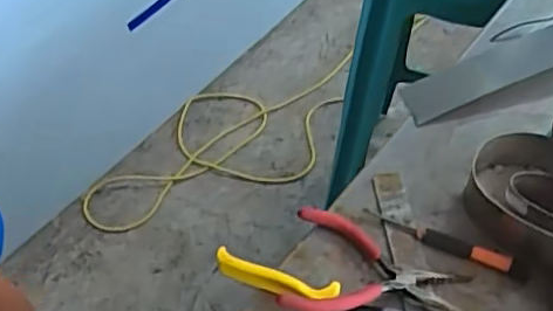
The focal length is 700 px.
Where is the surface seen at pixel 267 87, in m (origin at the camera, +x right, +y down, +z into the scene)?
(-0.022, -0.171, 1.753)

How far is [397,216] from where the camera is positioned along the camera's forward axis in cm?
62.4

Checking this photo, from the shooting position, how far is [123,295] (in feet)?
4.484

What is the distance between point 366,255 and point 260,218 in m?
0.894

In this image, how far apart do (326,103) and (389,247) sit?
3.606 ft

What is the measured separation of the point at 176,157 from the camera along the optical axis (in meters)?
1.619

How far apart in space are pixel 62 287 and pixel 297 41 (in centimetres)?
82.0

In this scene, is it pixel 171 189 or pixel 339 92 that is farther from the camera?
pixel 339 92

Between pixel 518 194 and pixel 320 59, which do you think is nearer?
pixel 518 194

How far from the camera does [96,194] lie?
59.93 inches

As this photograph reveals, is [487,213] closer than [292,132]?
Yes

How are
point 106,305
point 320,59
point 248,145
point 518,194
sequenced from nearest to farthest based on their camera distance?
1. point 518,194
2. point 106,305
3. point 248,145
4. point 320,59

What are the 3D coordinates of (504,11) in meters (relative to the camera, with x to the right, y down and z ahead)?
(0.251, -0.159, 0.766)

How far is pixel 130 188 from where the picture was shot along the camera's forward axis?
1.536 m

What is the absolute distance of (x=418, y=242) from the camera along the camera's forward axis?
59.8 centimetres

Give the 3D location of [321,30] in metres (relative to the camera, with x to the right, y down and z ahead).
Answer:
(0.116, -0.320, 1.794)

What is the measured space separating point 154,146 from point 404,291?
3.749ft

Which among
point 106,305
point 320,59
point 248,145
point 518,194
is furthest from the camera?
point 320,59

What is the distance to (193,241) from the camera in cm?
146.5

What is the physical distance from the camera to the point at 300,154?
1581mm

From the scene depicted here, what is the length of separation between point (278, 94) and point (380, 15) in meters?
0.705

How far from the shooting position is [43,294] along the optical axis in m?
1.425

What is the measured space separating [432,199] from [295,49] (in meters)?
1.208
